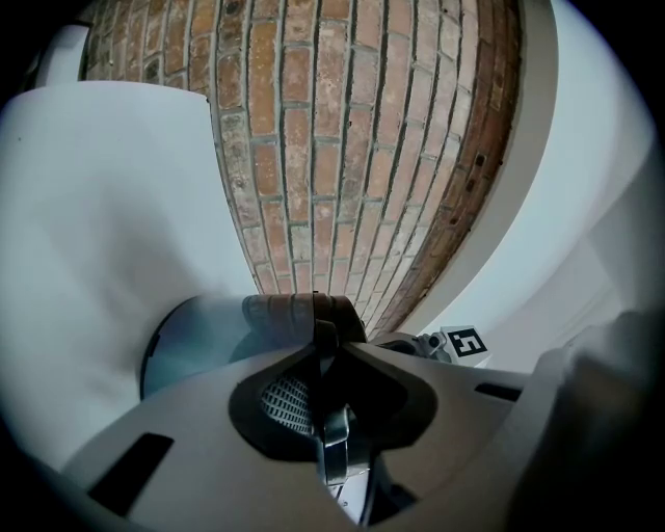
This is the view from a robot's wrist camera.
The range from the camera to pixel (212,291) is 227 millimetres.
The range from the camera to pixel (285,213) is 337 millimetres.
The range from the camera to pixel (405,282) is 568 millimetres.
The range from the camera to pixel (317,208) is 339 millimetres.
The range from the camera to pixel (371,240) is 417 millimetres.
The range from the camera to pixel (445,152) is 261 millimetres.
